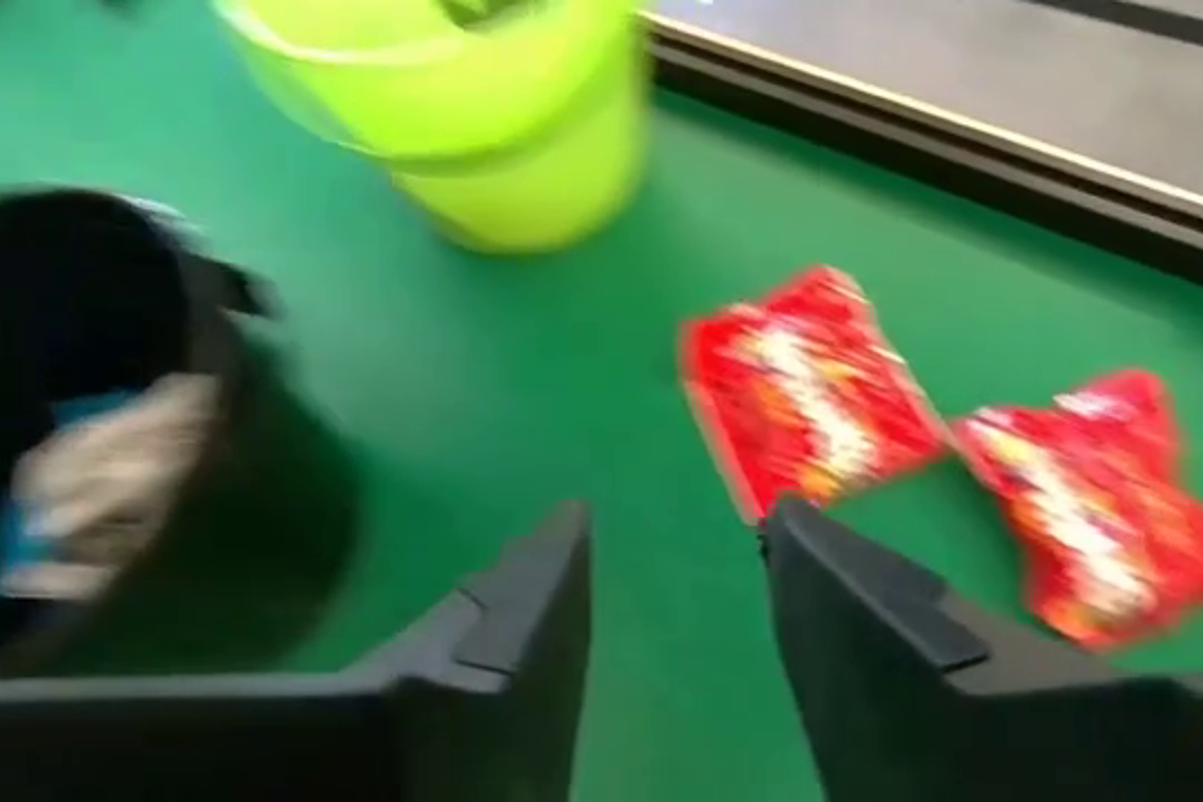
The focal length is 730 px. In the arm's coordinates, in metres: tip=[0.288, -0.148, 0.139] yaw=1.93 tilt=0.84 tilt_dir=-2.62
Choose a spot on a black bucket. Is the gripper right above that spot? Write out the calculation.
Black bucket: pixel (268, 502)
Spot straight below the gripper: (728, 654)
Error right in the picture ≈ -0.122 m
Error up in the picture ≈ 0.032 m
Picture right, in the arm's axes = (cos(yaw), sin(yaw)) = (cos(1.93), sin(1.93)) = (-0.352, 0.936)
Picture up, in the arm's axes = (-sin(yaw), cos(yaw)) = (-0.936, -0.352)
Move = error right · picture right + error up · picture up = -0.122 · (-0.352, 0.936) + 0.032 · (-0.936, -0.352) = (0.013, -0.125) m
Goal = tip + move = (0.288, -0.148) + (0.013, -0.125) = (0.301, -0.273) m
Length of the move = √(0.013² + (-0.125)²) = 0.126 m
Lined up (within 0.02 m)? 0.126 ≥ 0.02, so no
